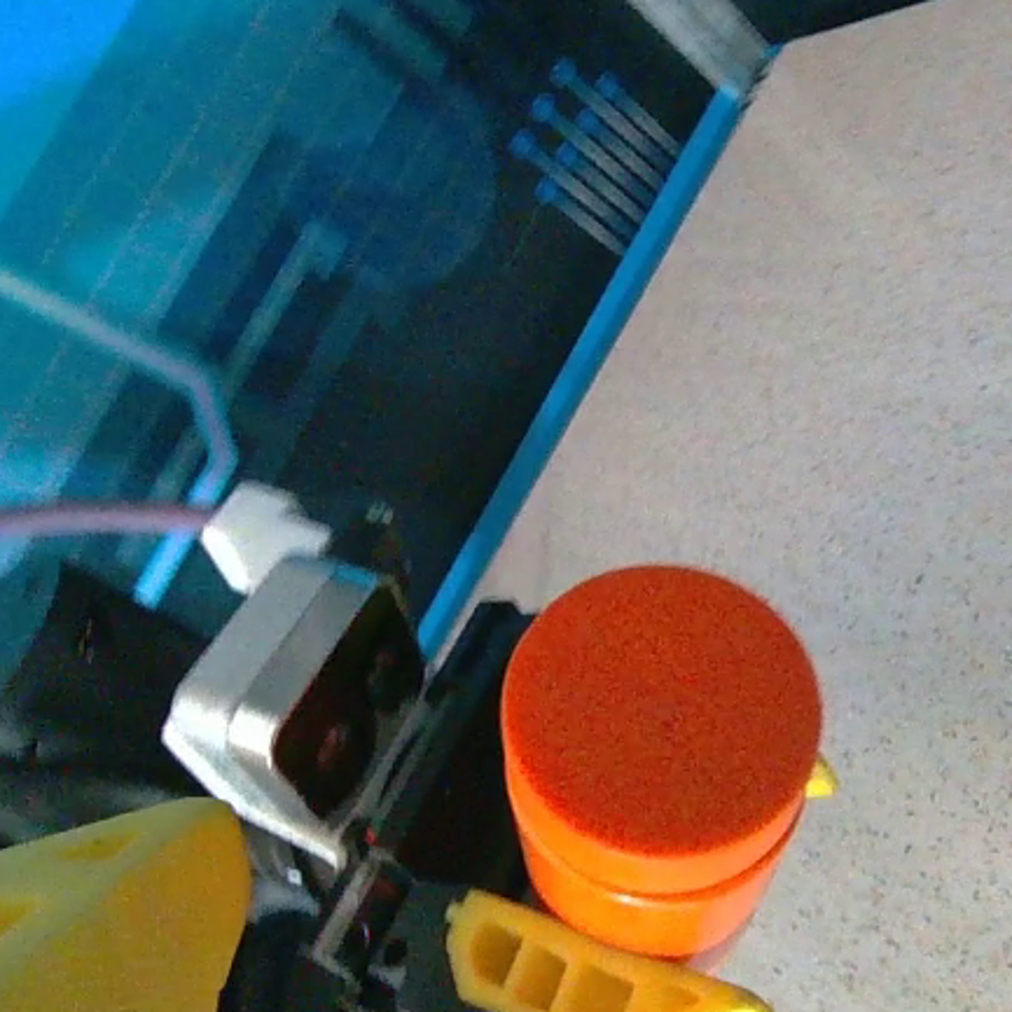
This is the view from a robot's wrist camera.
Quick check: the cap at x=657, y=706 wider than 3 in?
no
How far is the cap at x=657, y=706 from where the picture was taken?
14 cm
